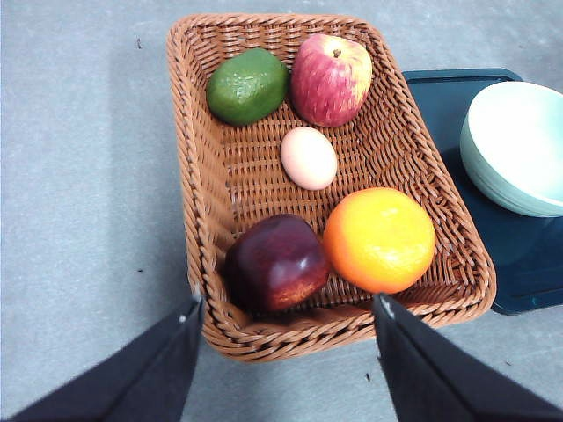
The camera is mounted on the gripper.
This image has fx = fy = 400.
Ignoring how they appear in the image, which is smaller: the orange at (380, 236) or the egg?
the egg
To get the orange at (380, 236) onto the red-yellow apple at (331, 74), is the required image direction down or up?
up
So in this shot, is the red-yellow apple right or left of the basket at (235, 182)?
right
